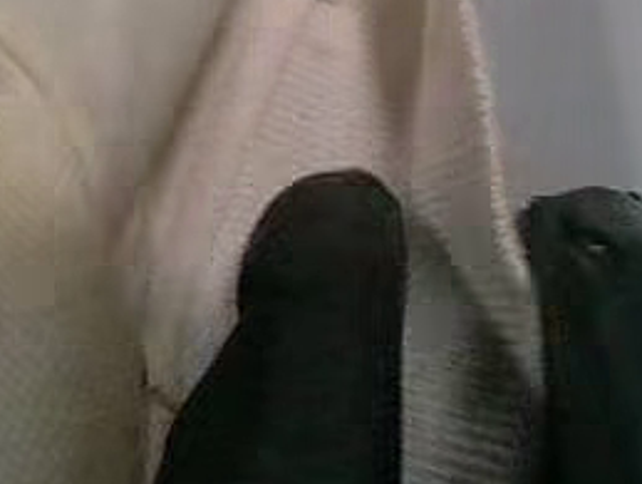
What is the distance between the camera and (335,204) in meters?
0.086

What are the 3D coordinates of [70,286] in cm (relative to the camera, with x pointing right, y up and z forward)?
(-2.2, -0.4, 9.0)

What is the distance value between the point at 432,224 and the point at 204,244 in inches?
0.87

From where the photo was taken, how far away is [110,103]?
0.102 m

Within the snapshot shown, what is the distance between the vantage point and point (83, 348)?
87 mm

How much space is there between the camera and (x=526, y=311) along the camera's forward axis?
80 mm

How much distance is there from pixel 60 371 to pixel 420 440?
0.030 metres

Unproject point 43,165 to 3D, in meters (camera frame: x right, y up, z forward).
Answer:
(-0.026, 0.007, 0.096)

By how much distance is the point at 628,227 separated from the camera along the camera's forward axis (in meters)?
0.083

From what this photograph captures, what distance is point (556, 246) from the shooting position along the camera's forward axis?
8.1 cm

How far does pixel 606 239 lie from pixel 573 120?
0.115ft

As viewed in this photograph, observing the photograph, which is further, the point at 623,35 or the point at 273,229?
the point at 623,35

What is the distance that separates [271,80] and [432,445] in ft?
0.149

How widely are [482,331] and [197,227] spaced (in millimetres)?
30

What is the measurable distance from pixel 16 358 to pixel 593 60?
0.071m

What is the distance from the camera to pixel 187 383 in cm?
8.6

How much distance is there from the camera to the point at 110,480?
8.2cm

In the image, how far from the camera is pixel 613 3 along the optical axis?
0.118m

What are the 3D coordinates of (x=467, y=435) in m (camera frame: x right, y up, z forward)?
(0.012, -0.016, 0.083)
